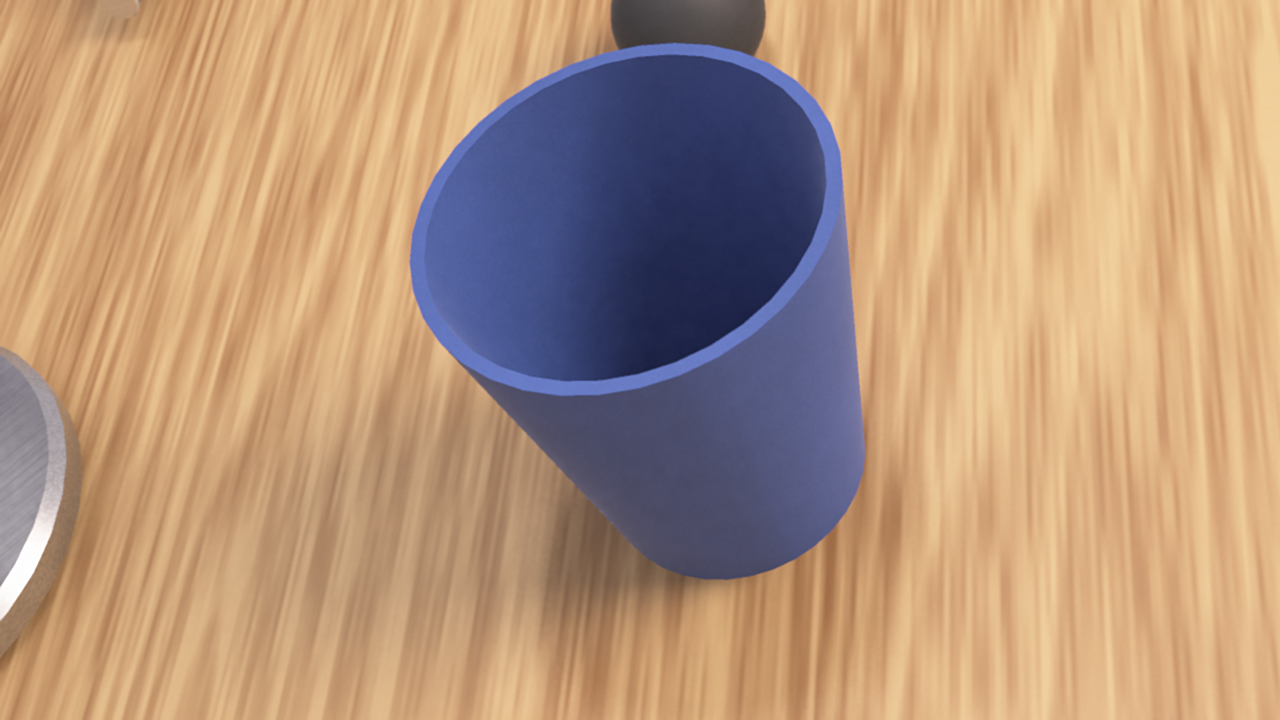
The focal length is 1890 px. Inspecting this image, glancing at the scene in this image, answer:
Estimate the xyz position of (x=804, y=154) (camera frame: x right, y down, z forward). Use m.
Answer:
(0.032, -0.040, 0.367)

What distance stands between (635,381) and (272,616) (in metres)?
0.15

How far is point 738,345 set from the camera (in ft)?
1.08

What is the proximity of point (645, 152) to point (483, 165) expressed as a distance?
0.04 meters

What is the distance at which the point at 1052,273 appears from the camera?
430mm

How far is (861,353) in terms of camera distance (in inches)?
17.02

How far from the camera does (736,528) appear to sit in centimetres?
38.5

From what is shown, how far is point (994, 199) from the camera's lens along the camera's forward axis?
44.7 cm

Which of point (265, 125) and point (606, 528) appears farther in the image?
point (265, 125)

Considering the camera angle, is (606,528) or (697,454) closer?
(697,454)

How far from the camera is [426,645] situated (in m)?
0.42

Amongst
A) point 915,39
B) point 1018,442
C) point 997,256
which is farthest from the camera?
point 915,39

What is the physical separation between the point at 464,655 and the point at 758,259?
4.25 inches

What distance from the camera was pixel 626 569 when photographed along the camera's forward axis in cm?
41.6

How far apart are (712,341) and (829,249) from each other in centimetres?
9.8

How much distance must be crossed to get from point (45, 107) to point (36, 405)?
0.13 meters

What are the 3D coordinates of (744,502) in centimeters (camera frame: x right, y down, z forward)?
(2.1, 2.8, 37.6)

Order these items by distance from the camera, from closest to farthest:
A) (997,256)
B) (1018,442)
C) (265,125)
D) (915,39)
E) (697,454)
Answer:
(697,454)
(1018,442)
(997,256)
(915,39)
(265,125)

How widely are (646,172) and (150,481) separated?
15.9 cm

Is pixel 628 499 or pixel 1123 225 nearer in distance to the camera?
pixel 628 499

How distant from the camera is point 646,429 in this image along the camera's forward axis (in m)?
0.34

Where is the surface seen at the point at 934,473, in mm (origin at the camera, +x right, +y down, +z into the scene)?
(64, 24, 409)

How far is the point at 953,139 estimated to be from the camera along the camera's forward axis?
46.2cm
